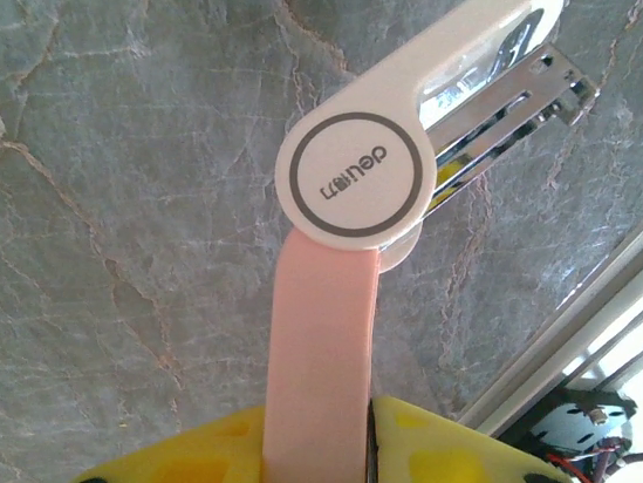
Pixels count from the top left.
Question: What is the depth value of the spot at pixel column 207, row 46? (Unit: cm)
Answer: 12.9 centimeters

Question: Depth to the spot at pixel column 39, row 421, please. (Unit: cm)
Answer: 24.8 centimeters

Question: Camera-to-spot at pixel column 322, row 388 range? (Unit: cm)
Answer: 6.9 centimeters

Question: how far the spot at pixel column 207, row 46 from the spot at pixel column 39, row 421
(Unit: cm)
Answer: 23.0 centimeters

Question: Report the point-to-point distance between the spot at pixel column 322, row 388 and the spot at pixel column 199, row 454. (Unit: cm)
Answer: 2.2 centimeters

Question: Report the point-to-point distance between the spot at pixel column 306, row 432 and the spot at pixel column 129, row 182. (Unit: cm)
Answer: 11.8 centimeters

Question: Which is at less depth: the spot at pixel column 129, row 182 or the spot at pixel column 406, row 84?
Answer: the spot at pixel column 406, row 84

